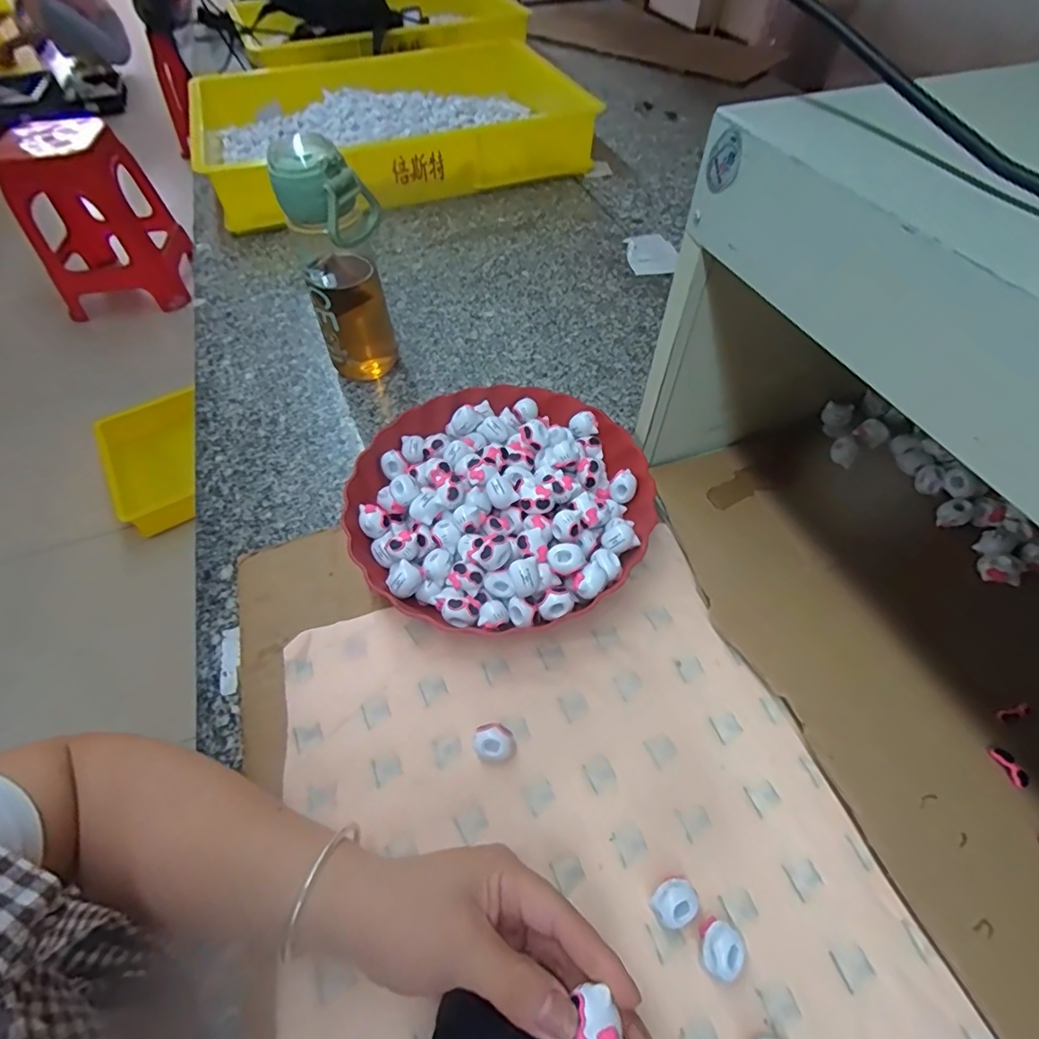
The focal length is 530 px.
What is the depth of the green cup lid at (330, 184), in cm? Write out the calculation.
Opposite edges: (277, 139), (358, 246)
Actual size ≈ 11.4 cm
Size in the image = sqrt((358 - 277)^2 + (246 - 139)^2) = 134 px
Distance = focal length * actual size / size in the image = 530 * 11.4 / 134 = 45.1 cm
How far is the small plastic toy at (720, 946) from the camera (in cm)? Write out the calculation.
Opposite edges: (722, 919), (722, 982)
Actual size ≈ 3.4 cm
Size in the image = 982 - 919 = 63 px
Distance = focal length * actual size / size in the image = 530 * 3.4 / 63 = 28.6 cm
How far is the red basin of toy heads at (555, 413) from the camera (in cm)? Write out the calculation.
Opposite edges: (342, 509), (658, 511)
Actual size ≈ 26.3 cm
Size in the image = sqrt((658 - 342)^2 + (511 - 509)^2) = 316 px
Distance = focal length * actual size / size in the image = 530 * 26.3 / 316 = 44.1 cm
